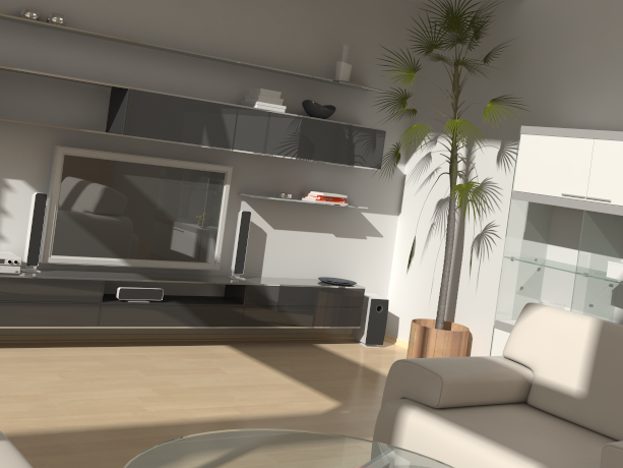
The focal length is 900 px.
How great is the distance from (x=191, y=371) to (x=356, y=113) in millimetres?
2472

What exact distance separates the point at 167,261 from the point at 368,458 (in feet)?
10.8

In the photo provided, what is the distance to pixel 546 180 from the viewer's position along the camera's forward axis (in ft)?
18.0

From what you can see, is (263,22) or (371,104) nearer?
(263,22)

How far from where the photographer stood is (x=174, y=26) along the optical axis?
6.04 meters

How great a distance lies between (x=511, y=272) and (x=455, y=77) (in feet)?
4.64

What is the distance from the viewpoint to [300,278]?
6.87 m

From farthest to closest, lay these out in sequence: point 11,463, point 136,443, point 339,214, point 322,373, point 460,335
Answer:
point 339,214 → point 460,335 → point 322,373 → point 136,443 → point 11,463

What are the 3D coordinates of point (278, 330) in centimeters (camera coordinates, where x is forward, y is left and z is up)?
(683, 24, -71)

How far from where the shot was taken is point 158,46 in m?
5.79

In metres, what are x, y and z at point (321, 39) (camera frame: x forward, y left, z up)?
(6.67, -0.07, 1.45)

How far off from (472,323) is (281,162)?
1.82 metres

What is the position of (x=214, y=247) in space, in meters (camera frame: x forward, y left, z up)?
(6.35, 0.67, -0.09)

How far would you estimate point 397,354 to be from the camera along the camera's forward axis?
6808mm

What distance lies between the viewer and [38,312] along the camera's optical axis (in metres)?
5.54

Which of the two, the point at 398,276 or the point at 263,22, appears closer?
the point at 263,22

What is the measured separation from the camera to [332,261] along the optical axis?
7.01 metres

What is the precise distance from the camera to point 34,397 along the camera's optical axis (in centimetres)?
469

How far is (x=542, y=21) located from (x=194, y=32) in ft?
7.87

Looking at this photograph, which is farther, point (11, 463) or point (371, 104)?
point (371, 104)

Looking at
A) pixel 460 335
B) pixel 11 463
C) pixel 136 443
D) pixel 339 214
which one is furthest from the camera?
pixel 339 214

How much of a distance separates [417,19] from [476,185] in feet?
6.01

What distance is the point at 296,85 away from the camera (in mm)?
6613
